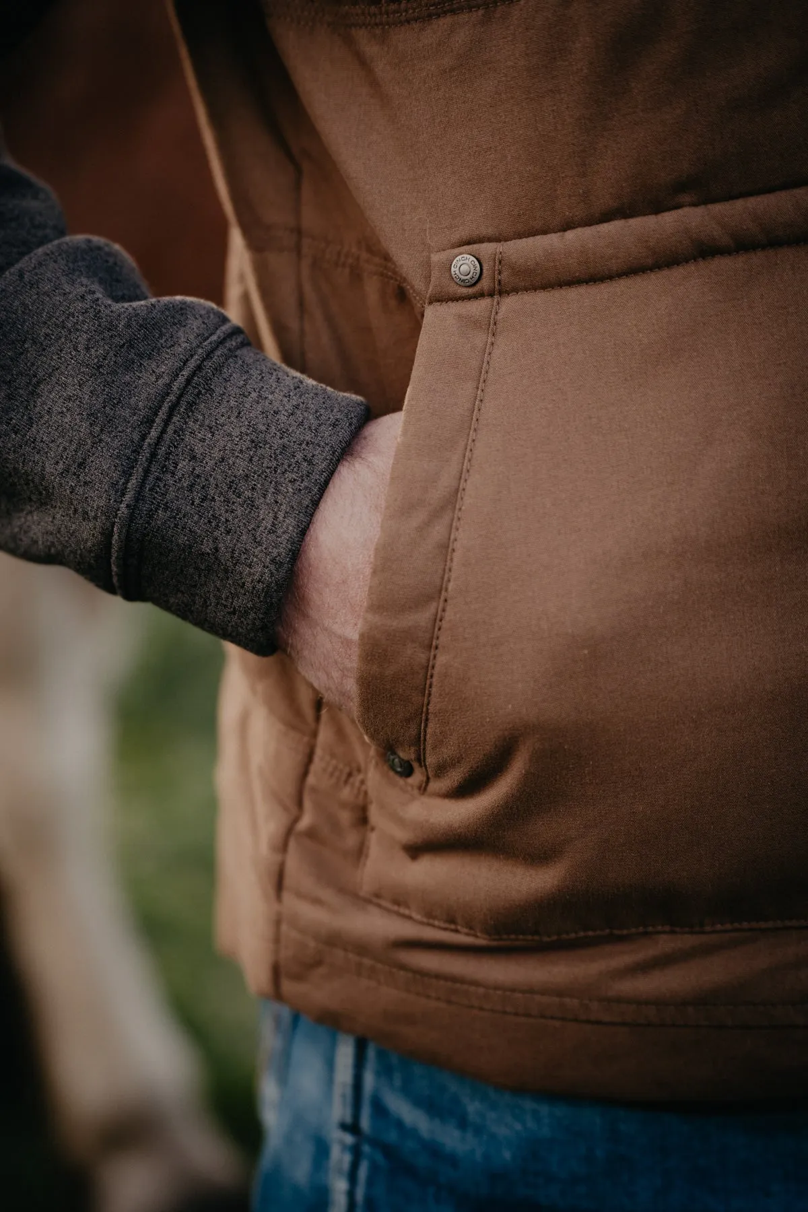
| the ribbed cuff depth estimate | 47 centimeters. |
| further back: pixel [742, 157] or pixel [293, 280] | Pixel [293, 280]. |
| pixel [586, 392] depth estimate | 45 centimeters. |
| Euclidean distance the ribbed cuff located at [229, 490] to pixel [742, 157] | 18 centimeters. |
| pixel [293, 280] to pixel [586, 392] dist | 13 centimeters. |
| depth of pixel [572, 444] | 44 centimeters. |
